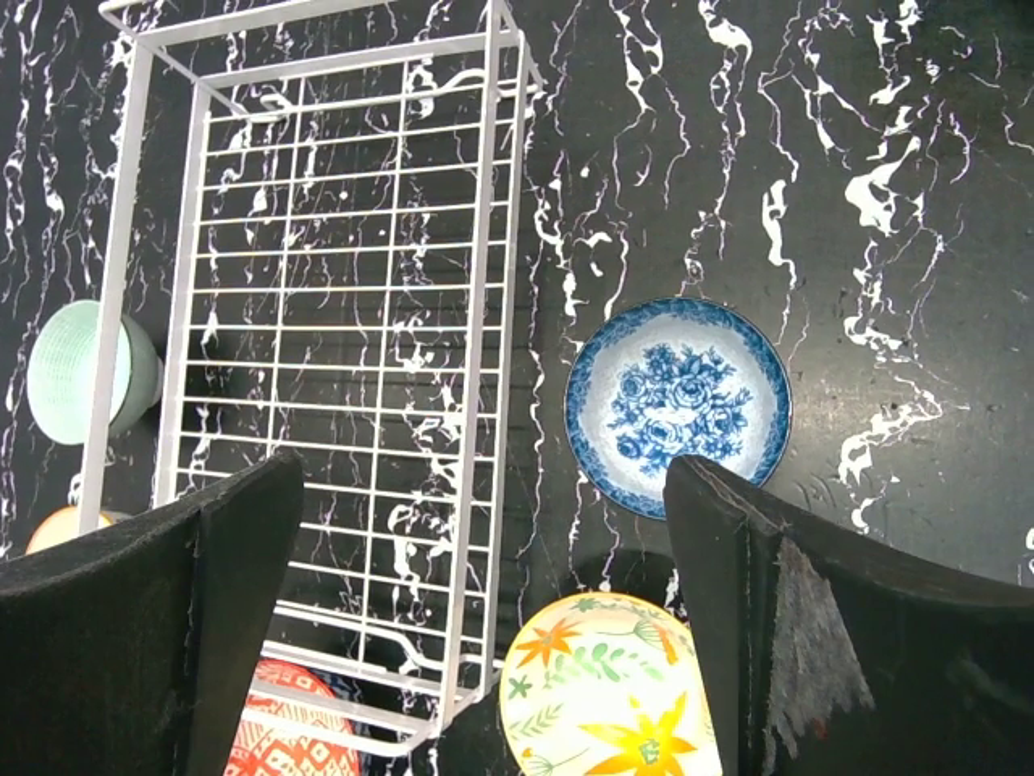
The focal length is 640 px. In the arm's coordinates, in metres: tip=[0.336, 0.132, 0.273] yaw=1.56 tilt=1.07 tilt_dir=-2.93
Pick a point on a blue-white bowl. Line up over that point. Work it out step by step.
Blue-white bowl: pixel (676, 379)
Spot straight below the gripper: (643, 479)
Error right in the picture ≈ 0.019 m
Error up in the picture ≈ 0.059 m
Picture right, in the arm's axes = (cos(yaw), sin(yaw)) = (cos(1.56), sin(1.56)) = (0.011, 1.000)
Picture up, in the arm's axes = (-sin(yaw), cos(yaw)) = (-1.000, 0.011)
Move = error right × picture right + error up × picture up = 0.019 × (0.011, 1.000) + 0.059 × (-1.000, 0.011) = (-0.059, 0.020) m
Target = tip + move = (0.336, 0.132) + (-0.059, 0.020) = (0.277, 0.152) m
Distance to move = √((-0.059)² + 0.020²) = 0.062 m
Lined up already (within 0.02 m)? 0.062 ≥ 0.02, so no
